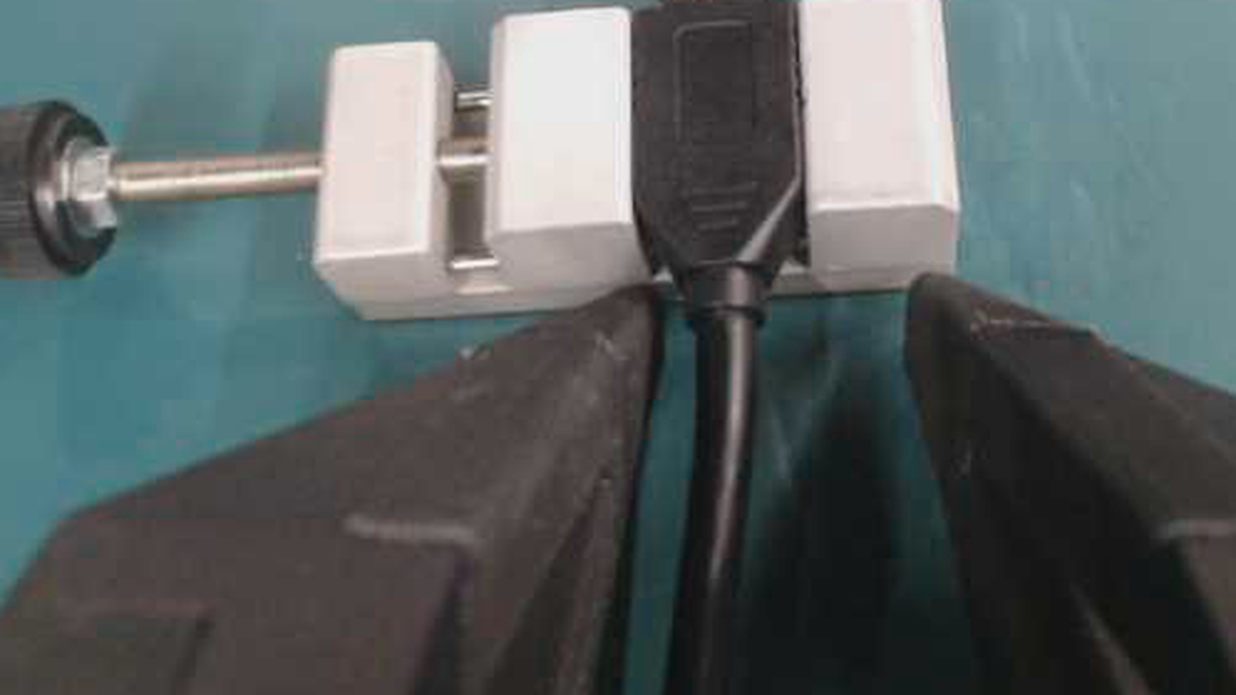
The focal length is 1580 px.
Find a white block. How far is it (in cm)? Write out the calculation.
Pixel: (872, 48)
Edges: (807, 142), (950, 135)
Size in the image = √((950 - 807)² + (142 - 135)²) = 143 px
Physical size ≈ 1.3 cm
Depth = focal length × physical size / size in the image = 1580 × 1.3 / 143 = 14.4 cm
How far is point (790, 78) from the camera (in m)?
0.141
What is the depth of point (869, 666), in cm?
14.5
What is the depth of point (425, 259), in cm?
14.4
